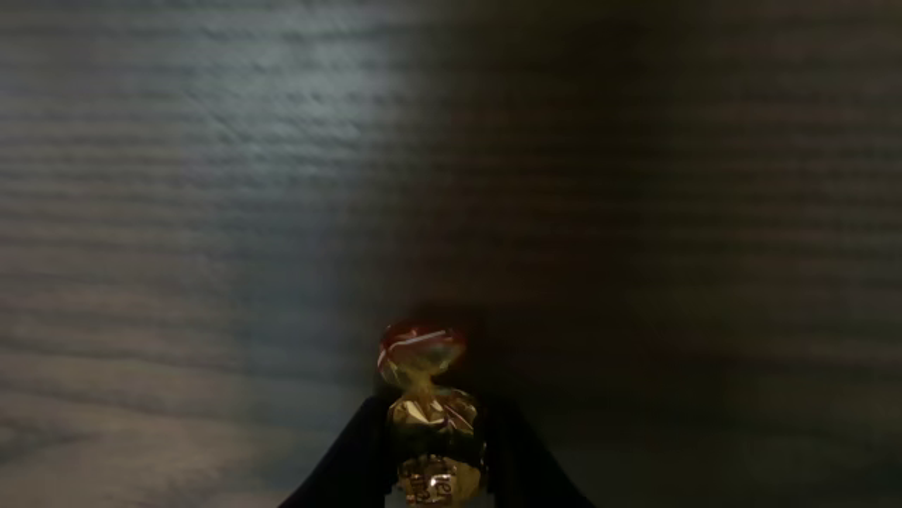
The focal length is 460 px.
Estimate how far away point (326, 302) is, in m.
0.093
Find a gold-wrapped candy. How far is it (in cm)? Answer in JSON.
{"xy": [433, 415], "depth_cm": 8.1}
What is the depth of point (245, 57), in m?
0.079
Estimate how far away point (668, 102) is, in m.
0.079
